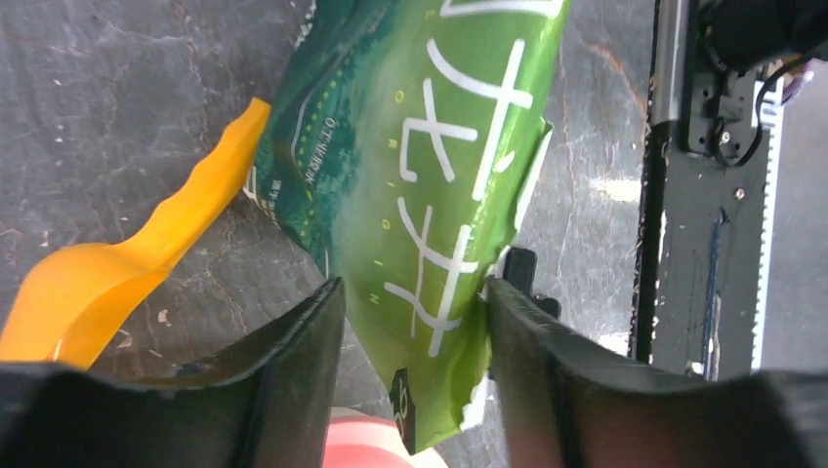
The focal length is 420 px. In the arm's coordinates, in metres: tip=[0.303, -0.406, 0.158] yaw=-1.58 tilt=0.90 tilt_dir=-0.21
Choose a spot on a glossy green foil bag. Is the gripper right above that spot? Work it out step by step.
Glossy green foil bag: pixel (392, 179)
Where the gripper would land: (415, 287)
Error right in the image ≈ -0.010 m
Error up in the image ≈ 0.037 m
Image right, in the arm's axes = (cos(yaw), sin(yaw)) = (cos(-1.58), sin(-1.58)) = (-0.009, -1.000)
Image up, in the arm's axes = (-sin(yaw), cos(yaw)) = (1.000, -0.009)
Move = error right × image right + error up × image up = -0.010 × (-0.009, -1.000) + 0.037 × (1.000, -0.009) = (0.037, 0.010) m
Target = tip + move = (0.303, -0.406) + (0.037, 0.010) = (0.340, -0.396) m
Length of the move = √(0.037² + 0.010²) = 0.038 m
Lined up (within 0.02 m)? 0.038 ≥ 0.02, so no
